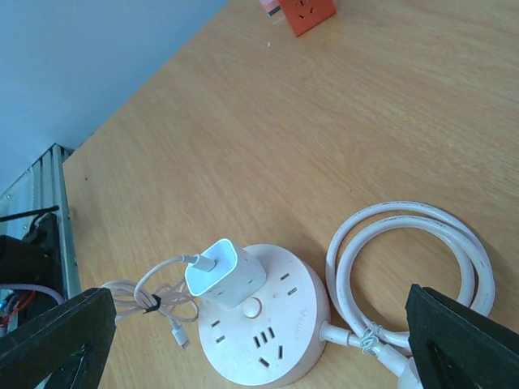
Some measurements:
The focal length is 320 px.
Prompt: Does the plug seen at 237,275 measure less than 5.9 cm from side to side?
Response: yes

Prompt: What's the depth to the plug seen at 237,275? A rough figure will do.
Response: 21 cm

